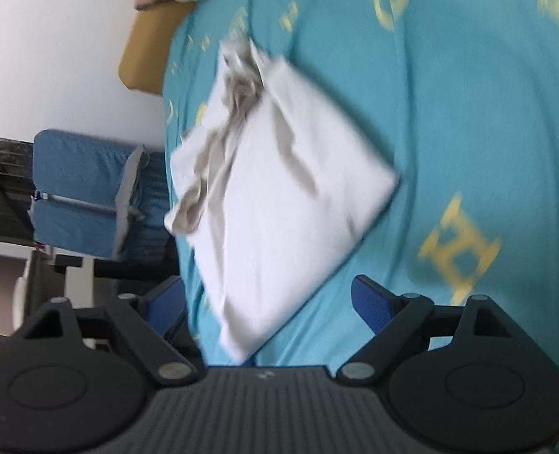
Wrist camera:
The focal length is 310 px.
farther from viewpoint pixel (94, 264) vs pixel (398, 258) ... pixel (94, 264)
pixel (108, 99) camera range (inches) ... 45
straight-line distance pixel (398, 258) to pixel (55, 45) (inches) ... 54
